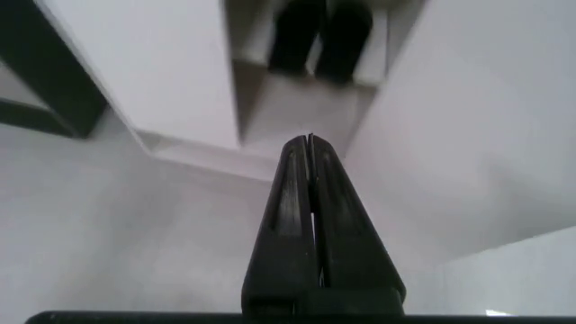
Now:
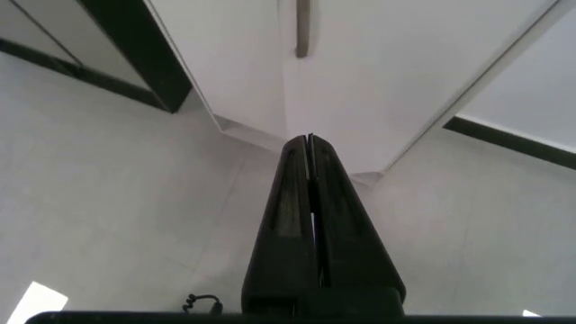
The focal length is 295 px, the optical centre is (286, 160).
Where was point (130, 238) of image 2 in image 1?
[16, 304]
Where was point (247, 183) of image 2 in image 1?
[182, 207]
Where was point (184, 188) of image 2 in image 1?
[100, 224]
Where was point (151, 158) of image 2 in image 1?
[54, 194]
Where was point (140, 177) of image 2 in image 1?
[38, 219]
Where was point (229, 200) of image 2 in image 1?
[160, 230]
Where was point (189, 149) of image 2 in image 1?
[106, 178]
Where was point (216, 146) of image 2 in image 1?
[140, 170]
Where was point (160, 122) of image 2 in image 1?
[67, 151]
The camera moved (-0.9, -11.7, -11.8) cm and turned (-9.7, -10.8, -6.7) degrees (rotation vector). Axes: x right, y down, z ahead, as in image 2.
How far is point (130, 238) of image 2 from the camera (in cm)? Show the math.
Match in image 1: (16, 304)
Lens distortion: small
Without the rotation = (16, 304) rotated by (9.7, 10.8, 6.7) degrees = (105, 209)
Disparity in y = 209 − 238 = -29 px
Pixels from centre = 209 − 160 = 49 px
Depth = (focal length × move down − pixels from centre × move ahead) / disparity = (295 × (-11.7) − 49 × (-11.8)) / (-29) = (-3451.5 − (-578.2)) / (-29) = -2873.3 / (-29) = 99.1 cm
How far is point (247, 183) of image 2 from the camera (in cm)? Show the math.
Match in image 1: (182, 207)
Lens distortion: small
Without the rotation = (182, 207) rotated by (9.7, 10.8, 6.7) degrees = (240, 147)
Disparity in y = 147 − 183 = -36 px
Pixels from centre = 147 − 160 = -13 px
Depth = (focal length × move down − pixels from centre × move ahead) / disparity = (295 × (-11.7) − (-13) × (-11.8)) / (-36) = (-3451.5 − 153.4) / (-36) = -3604.9 / (-36) = 100.1 cm
